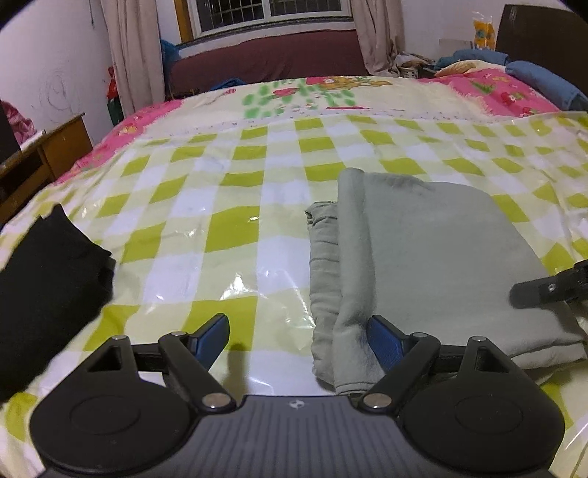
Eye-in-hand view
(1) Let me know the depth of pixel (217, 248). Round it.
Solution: 25 centimeters.
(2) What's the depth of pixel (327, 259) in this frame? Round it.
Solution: 20 centimeters.
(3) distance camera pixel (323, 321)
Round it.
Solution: 16 centimeters.
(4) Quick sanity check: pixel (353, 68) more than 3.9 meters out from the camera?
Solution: No.
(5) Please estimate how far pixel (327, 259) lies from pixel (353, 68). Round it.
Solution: 211 centimeters.
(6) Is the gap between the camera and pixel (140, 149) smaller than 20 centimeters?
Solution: No.
